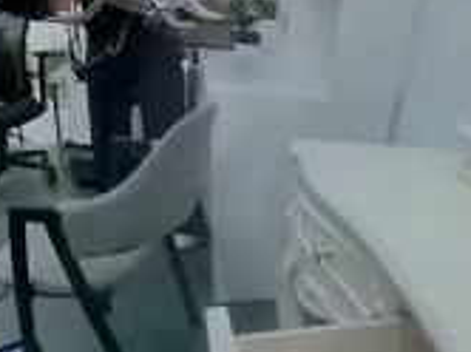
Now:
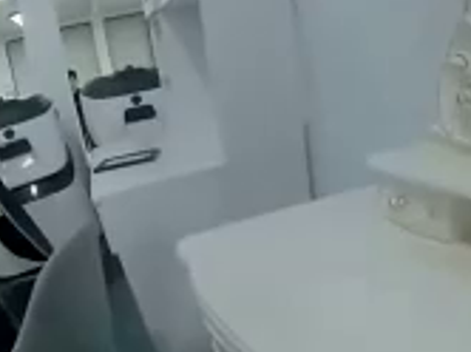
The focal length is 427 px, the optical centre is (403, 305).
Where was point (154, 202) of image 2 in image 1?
[256, 113]
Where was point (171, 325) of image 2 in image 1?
[233, 221]
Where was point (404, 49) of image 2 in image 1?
out of view
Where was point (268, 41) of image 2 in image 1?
[392, 10]
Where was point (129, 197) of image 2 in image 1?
[237, 101]
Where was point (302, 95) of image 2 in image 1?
[405, 64]
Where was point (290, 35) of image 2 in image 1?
[412, 11]
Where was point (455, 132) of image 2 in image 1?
out of view
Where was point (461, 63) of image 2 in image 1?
out of view
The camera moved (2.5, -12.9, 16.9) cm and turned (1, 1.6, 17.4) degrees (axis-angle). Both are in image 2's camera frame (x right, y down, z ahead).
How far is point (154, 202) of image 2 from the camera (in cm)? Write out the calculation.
Match in image 1: (256, 113)
Lens distortion: too large to triangulate
Estimated depth ≈ 102.5 cm
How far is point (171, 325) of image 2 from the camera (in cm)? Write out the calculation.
Match in image 1: (233, 221)
Lens distortion: too large to triangulate
Estimated depth ≈ 119.2 cm
